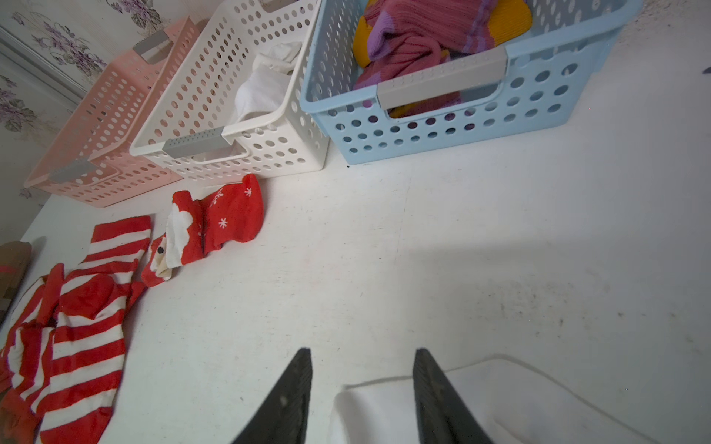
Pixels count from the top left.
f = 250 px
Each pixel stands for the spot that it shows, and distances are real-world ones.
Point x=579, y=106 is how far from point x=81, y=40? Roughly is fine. 863 mm
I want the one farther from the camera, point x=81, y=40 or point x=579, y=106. point x=81, y=40
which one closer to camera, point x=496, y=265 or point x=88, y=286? point x=496, y=265
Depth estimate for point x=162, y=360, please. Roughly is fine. 242 mm
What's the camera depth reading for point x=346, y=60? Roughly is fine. 291 mm
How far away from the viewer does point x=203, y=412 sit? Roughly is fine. 206 mm
